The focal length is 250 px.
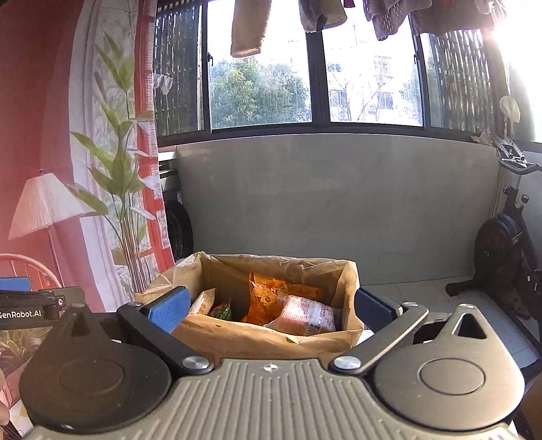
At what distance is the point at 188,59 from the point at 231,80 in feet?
1.299

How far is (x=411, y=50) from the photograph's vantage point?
1286mm

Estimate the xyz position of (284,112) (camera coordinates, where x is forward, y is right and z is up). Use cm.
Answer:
(152.5, 8.5, 67.2)

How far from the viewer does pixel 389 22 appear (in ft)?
2.994

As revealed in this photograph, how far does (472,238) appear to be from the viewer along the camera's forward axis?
1.422 metres

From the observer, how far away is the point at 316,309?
1.130 feet

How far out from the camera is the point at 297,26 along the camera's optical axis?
134.4 centimetres

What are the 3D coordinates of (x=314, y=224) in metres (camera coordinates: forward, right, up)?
(1.538, 0.260, -0.025)

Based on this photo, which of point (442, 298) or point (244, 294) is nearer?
point (244, 294)

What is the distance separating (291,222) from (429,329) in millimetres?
1481

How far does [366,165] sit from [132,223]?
4.069 feet

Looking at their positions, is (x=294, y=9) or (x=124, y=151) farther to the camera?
(x=294, y=9)

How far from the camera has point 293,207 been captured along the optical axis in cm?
152.4

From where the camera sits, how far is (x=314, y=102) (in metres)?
1.482

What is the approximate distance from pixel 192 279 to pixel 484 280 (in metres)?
1.753

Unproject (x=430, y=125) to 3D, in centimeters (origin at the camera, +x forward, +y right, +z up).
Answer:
(140.6, 106.3, 63.7)

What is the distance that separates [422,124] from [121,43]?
67.38 inches

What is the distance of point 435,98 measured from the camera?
1.366 meters

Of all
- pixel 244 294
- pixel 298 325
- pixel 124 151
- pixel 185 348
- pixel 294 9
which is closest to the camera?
pixel 185 348

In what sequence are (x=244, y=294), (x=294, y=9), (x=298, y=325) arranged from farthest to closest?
1. (x=294, y=9)
2. (x=244, y=294)
3. (x=298, y=325)

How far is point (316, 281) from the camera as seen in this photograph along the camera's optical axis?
41.8 cm

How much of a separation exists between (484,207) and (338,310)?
172.6 cm

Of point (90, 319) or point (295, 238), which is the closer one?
point (90, 319)
